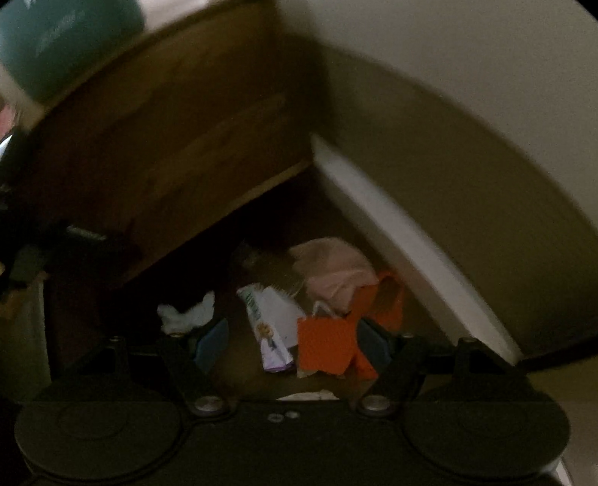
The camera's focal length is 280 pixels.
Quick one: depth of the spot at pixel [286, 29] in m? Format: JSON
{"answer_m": 0.320}
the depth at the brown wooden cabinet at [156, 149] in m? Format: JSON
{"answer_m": 0.363}
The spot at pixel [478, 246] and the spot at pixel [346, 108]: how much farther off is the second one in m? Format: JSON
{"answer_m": 0.117}
